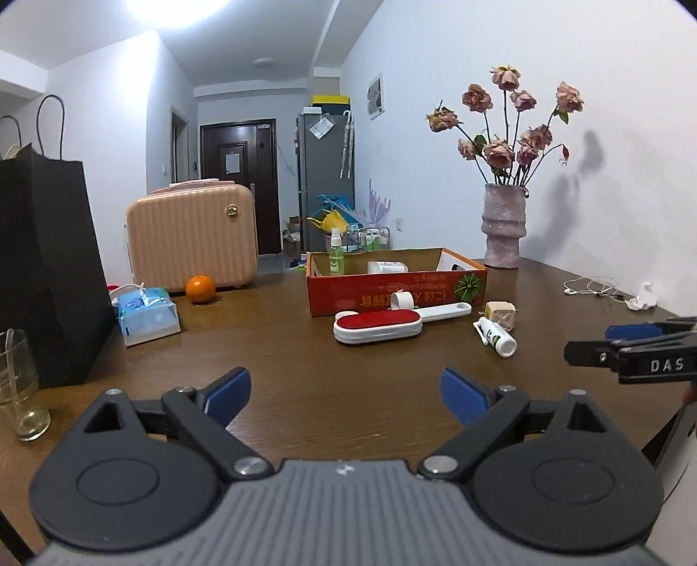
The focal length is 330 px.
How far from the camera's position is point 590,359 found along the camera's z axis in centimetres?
16.9

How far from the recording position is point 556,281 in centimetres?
73.2

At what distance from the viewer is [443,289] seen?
1.849ft

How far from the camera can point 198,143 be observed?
4188mm

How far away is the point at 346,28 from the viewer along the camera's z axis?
2332 millimetres

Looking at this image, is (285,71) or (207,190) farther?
(285,71)

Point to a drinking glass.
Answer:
[20,392]

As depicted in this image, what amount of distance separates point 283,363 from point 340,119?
3204 millimetres

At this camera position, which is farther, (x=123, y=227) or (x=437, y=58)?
(x=123, y=227)

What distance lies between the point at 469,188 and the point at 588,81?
0.789 metres

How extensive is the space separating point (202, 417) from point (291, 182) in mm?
5010

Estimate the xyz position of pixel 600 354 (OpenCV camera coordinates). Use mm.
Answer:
(165, 42, 162)

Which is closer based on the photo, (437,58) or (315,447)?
(315,447)

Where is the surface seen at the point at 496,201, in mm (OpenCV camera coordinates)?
(412, -245, 813)

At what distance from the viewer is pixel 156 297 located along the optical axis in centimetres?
48.4

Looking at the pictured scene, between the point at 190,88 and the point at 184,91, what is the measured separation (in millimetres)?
307

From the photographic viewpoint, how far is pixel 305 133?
118.40 inches

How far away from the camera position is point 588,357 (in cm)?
17.1
